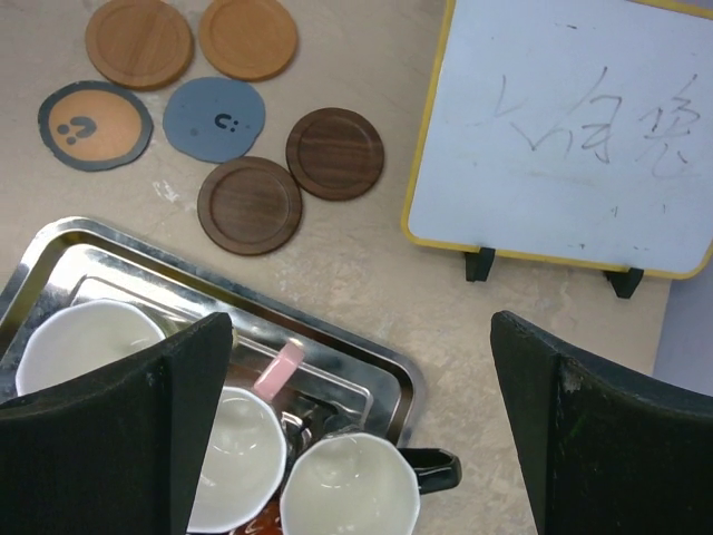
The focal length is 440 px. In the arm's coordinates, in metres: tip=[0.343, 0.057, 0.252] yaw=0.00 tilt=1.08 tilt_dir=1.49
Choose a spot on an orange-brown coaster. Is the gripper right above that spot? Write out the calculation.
Orange-brown coaster: pixel (139, 39)
Going straight down, the gripper lands at: (324, 339)
Gap right in the image: about -0.172 m
Gap up in the image: about 0.267 m
Image right, in the arm's axes = (cos(yaw), sin(yaw)) = (cos(0.00), sin(0.00)) = (1.000, 0.000)
Image up, in the arm's axes = (-sin(yaw), cos(yaw)) = (0.000, 1.000)
Move = gap right * image right + gap up * image up = -0.172 * (1.000, 0.000) + 0.267 * (0.000, 1.000) = (-0.172, 0.267) m
Goal = tip + move = (0.343, 0.057) + (-0.172, 0.267) = (0.171, 0.324) m
Distance to move = sqrt((-0.172)^2 + 0.267^2) = 0.318 m
Lined up (within 0.02 m)? 0.318 >= 0.02, so no
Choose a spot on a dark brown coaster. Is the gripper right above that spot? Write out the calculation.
Dark brown coaster: pixel (335, 147)
Going straight down, the gripper lands at: (324, 339)
Gap right in the image: about 0.008 m
Gap up in the image: about 0.175 m
Image right, in the arm's axes = (cos(yaw), sin(yaw)) = (cos(0.00), sin(0.00)) = (1.000, 0.000)
Image up, in the arm's axes = (-sin(yaw), cos(yaw)) = (0.000, 1.000)
Move = gap right * image right + gap up * image up = 0.008 * (1.000, 0.000) + 0.175 * (0.000, 1.000) = (0.008, 0.175) m
Goal = tip + move = (0.343, 0.057) + (0.008, 0.175) = (0.351, 0.232) m
Distance to move = sqrt(0.008^2 + 0.175^2) = 0.175 m
Lined up (within 0.02 m)? 0.175 >= 0.02, so no
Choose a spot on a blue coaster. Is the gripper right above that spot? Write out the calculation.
Blue coaster: pixel (214, 117)
Going straight down, the gripper lands at: (324, 339)
Gap right in the image: about -0.103 m
Gap up in the image: about 0.198 m
Image right, in the arm's axes = (cos(yaw), sin(yaw)) = (cos(0.00), sin(0.00)) = (1.000, 0.000)
Image up, in the arm's axes = (-sin(yaw), cos(yaw)) = (0.000, 1.000)
Move = gap right * image right + gap up * image up = -0.103 * (1.000, 0.000) + 0.198 * (0.000, 1.000) = (-0.103, 0.198) m
Goal = tip + move = (0.343, 0.057) + (-0.103, 0.198) = (0.240, 0.255) m
Distance to move = sqrt((-0.103)^2 + 0.198^2) = 0.223 m
Lined up (within 0.02 m)? 0.223 >= 0.02, so no
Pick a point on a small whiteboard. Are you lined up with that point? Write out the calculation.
Small whiteboard: pixel (565, 145)
Going straight down, the gripper lands at: (324, 339)
Gap right in the image: about 0.189 m
Gap up in the image: about 0.154 m
Image right, in the arm's axes = (cos(yaw), sin(yaw)) = (cos(0.00), sin(0.00)) = (1.000, 0.000)
Image up, in the arm's axes = (-sin(yaw), cos(yaw)) = (0.000, 1.000)
Move = gap right * image right + gap up * image up = 0.189 * (1.000, 0.000) + 0.154 * (0.000, 1.000) = (0.189, 0.154) m
Goal = tip + move = (0.343, 0.057) + (0.189, 0.154) = (0.532, 0.211) m
Distance to move = sqrt(0.189^2 + 0.154^2) = 0.244 m
Lined up (within 0.02 m)? 0.244 >= 0.02, so no
